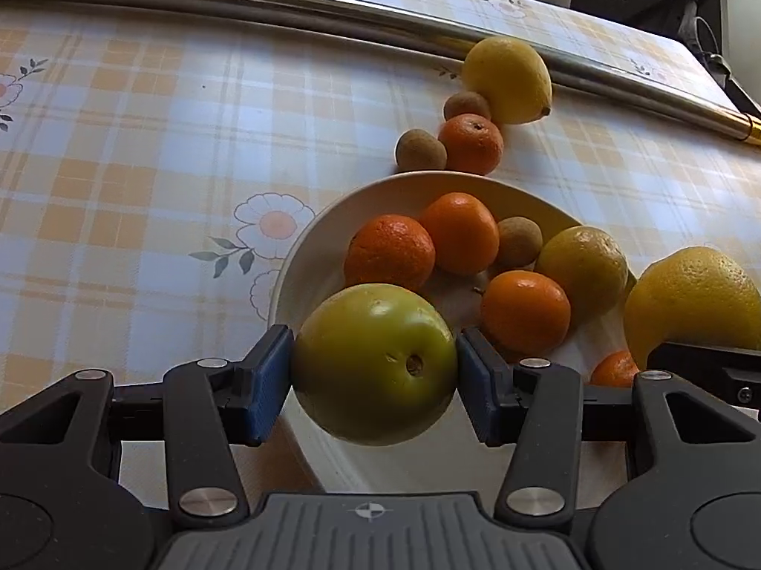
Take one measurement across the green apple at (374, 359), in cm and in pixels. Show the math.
Real span ~ 4.1 cm
Edges: (374, 283), (374, 445)
Span in pixels = 445 - 283 = 162 px
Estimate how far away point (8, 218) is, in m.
0.211
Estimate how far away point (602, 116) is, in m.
0.425
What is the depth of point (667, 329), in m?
0.179
